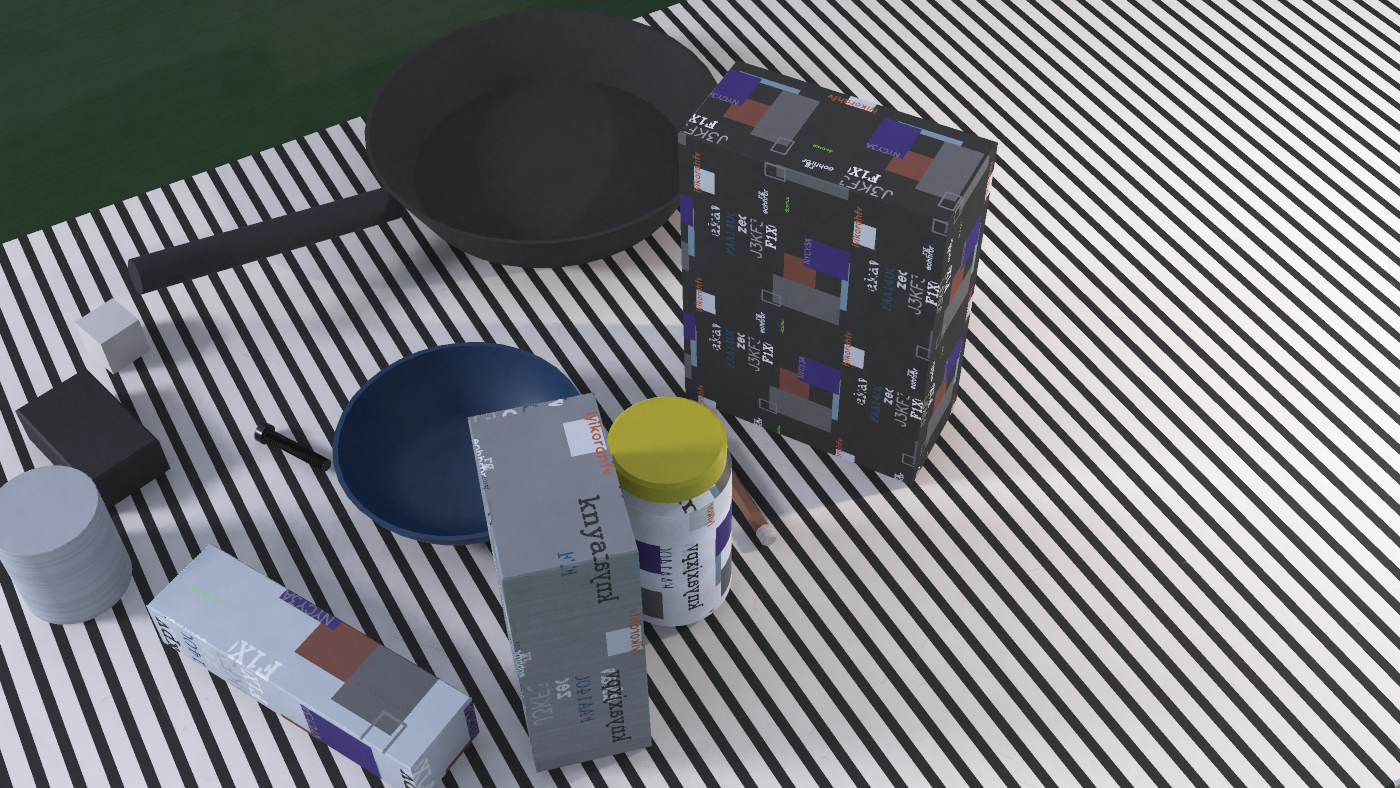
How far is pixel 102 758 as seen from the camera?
84.7cm

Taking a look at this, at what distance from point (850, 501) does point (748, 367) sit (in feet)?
0.32

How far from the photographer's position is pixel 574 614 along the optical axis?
740mm

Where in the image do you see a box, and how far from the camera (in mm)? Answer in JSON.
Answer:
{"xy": [828, 265], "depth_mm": 858}

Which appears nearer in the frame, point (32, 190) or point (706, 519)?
point (706, 519)

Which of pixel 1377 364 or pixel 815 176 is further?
pixel 1377 364

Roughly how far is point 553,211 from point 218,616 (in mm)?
373

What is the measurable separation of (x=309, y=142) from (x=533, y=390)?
0.31m

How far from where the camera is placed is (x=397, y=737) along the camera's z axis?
0.81 meters

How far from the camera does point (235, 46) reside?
134.3 centimetres

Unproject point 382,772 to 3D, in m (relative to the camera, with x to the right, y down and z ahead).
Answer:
(-0.159, 0.189, 0.828)

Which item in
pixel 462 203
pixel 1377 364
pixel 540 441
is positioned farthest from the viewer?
pixel 462 203

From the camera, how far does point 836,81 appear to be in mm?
1195

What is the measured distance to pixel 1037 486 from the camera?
3.129 ft

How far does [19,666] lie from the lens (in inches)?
34.76

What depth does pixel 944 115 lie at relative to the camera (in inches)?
46.03

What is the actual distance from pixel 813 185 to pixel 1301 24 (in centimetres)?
59.2

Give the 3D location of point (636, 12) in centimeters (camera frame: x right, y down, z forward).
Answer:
(-5.9, -35.5, 153.8)
